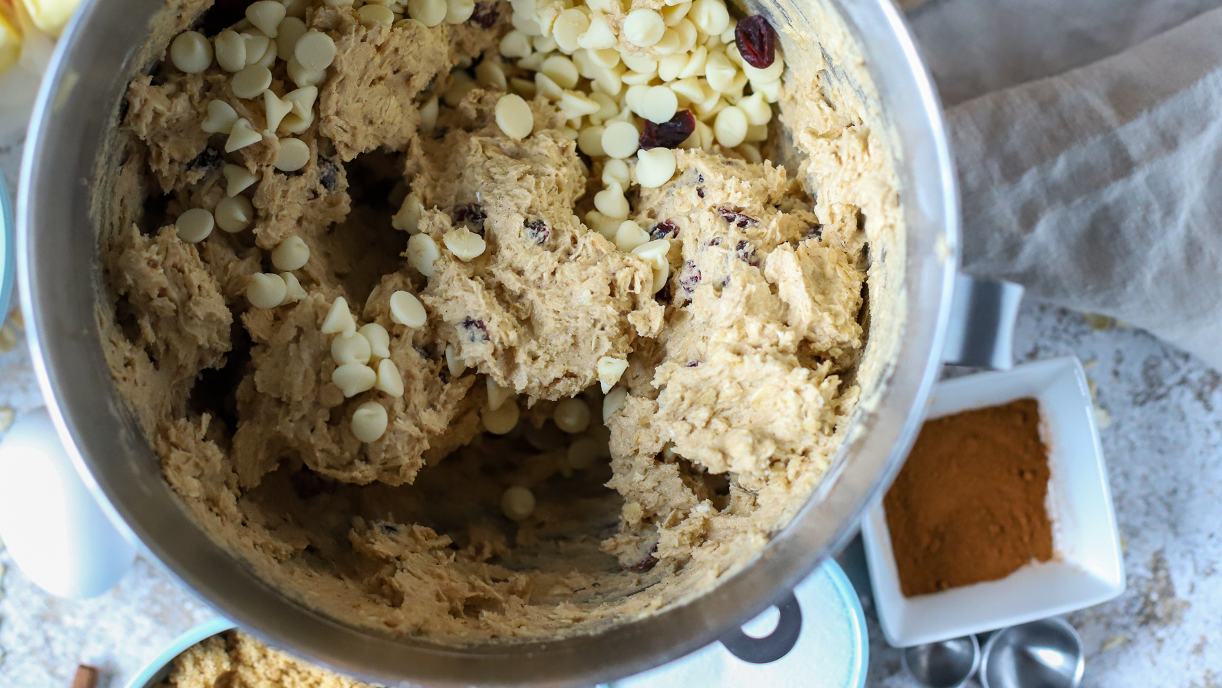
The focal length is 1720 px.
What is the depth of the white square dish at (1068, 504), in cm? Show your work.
Endpoints: (955, 378), (1008, 626)
Physical size: about 7.7 cm
Size in the image = sqrt((1008 - 955)^2 + (626 - 378)^2) = 254 px
Distance = focal length * physical size / size in the image = 1720 * 7.7 / 254 = 52.1 cm
